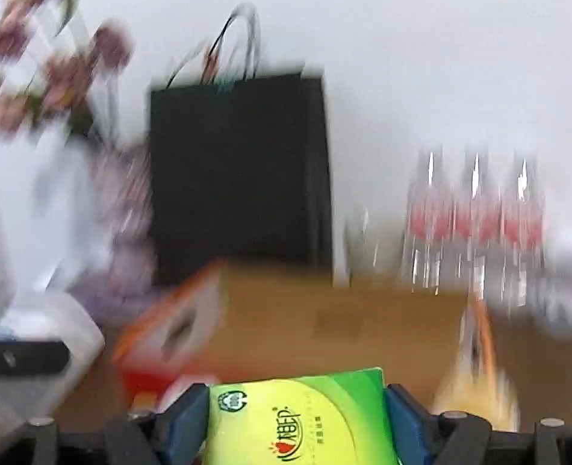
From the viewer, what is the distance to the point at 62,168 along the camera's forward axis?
89.0 centimetres

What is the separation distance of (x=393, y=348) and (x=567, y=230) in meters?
0.291

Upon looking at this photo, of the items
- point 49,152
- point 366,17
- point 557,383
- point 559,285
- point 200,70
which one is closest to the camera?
point 557,383

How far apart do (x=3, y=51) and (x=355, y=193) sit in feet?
2.040

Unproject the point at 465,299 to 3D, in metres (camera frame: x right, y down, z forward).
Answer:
(0.199, 0.070, 0.464)

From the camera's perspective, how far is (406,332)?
498 mm

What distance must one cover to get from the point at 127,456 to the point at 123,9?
85.3 cm

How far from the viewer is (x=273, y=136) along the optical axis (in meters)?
0.568

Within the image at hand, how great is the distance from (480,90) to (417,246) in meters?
0.237

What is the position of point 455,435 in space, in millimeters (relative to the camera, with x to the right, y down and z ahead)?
(35, 40, 79)

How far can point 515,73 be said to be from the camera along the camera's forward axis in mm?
524

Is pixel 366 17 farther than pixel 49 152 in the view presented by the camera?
No

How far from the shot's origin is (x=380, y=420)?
0.113 metres

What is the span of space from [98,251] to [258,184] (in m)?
0.491

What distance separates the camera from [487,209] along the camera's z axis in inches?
21.43

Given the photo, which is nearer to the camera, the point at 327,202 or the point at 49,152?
the point at 327,202

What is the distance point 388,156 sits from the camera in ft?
2.050

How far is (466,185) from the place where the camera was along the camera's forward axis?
1.865ft

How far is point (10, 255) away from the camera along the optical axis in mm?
1052

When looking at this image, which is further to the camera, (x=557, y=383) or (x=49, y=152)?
(x=49, y=152)

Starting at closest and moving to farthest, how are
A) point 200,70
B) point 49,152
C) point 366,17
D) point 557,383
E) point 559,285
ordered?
point 557,383, point 559,285, point 366,17, point 200,70, point 49,152

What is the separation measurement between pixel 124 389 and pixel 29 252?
2.681 ft

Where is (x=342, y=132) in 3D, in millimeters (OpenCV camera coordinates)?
(82, -147, 642)
